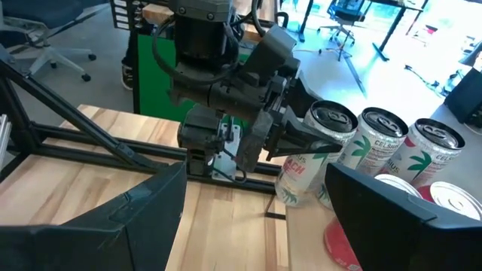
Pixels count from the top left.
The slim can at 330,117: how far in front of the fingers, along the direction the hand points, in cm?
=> Roughly 16.4cm ahead of the tips.
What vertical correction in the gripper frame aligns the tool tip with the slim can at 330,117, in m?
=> Move the gripper 0.024m down.
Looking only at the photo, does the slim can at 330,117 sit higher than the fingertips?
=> Yes.
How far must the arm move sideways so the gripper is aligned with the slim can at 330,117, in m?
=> I'd say 0.090m to the right.
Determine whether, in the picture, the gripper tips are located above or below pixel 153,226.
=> In the picture, the gripper tips are above pixel 153,226.
